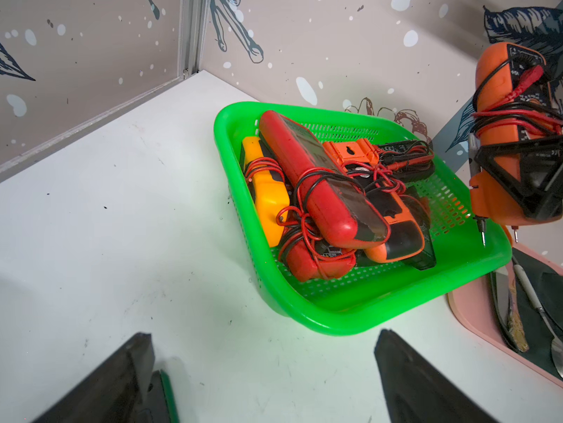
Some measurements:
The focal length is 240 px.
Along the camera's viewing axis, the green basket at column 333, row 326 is 170 mm out.
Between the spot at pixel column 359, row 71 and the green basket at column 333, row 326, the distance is 470 mm.
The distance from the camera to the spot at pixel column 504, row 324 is 375 mm.
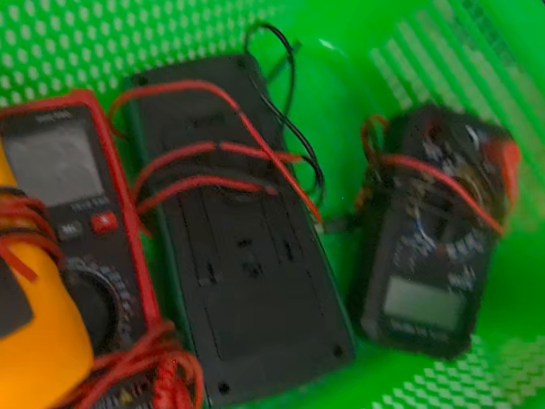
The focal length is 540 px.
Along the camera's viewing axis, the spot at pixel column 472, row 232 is 302 mm out.
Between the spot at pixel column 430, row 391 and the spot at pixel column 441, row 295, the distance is 47 mm.
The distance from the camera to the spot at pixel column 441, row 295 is 296 mm.
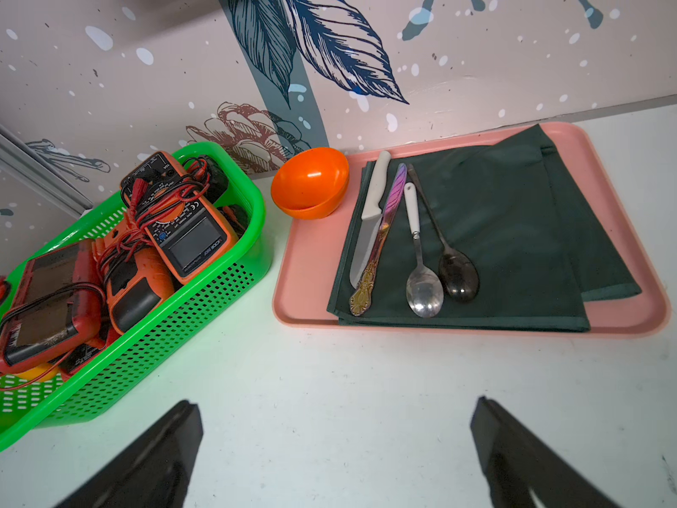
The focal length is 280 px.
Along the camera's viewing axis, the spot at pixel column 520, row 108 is 433 mm out.
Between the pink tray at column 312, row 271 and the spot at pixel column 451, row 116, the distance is 319 mm.
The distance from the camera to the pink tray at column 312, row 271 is 373 mm.
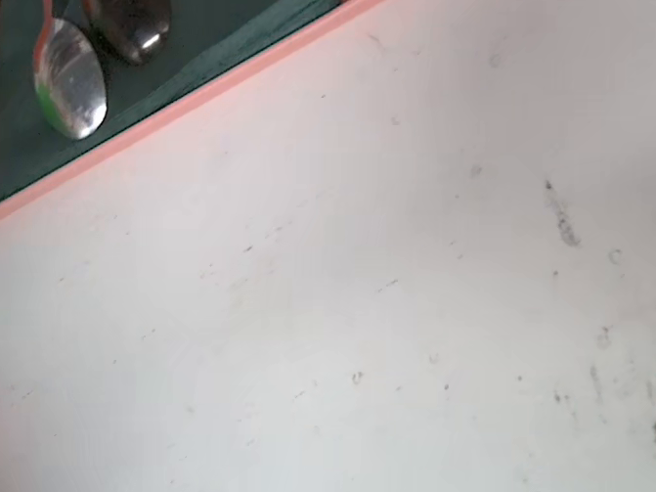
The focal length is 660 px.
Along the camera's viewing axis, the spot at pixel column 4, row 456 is 310 mm out.
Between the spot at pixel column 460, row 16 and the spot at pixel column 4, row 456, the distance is 254 mm.
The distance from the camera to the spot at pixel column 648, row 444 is 176 mm.
